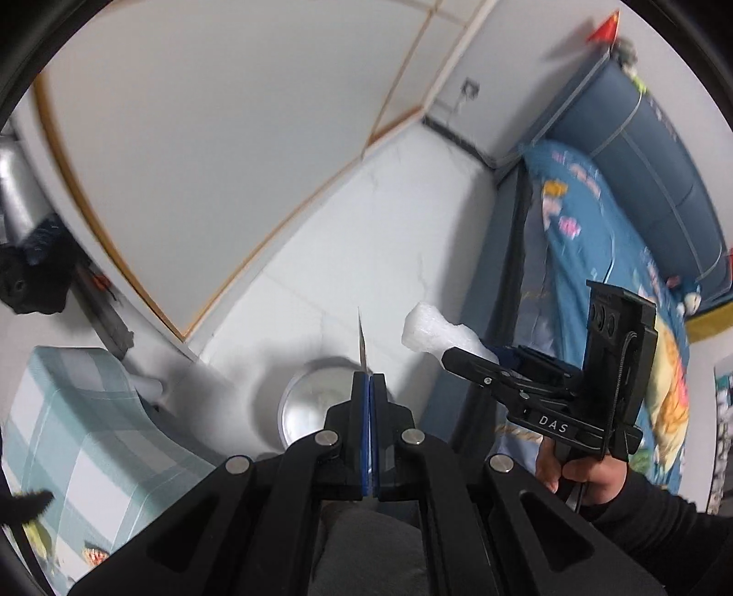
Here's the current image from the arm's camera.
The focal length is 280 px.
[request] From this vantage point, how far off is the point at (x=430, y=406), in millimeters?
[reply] approximately 679 millimeters
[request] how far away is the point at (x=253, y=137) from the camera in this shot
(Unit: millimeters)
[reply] approximately 313 millimeters
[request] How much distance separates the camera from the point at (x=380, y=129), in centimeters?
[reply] approximately 80.3 centimeters
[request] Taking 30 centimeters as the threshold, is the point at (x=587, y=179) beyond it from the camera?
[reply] yes
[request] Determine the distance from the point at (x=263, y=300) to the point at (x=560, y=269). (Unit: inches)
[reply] approximately 25.9 inches
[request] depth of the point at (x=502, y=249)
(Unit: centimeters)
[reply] approximately 77.0 centimeters
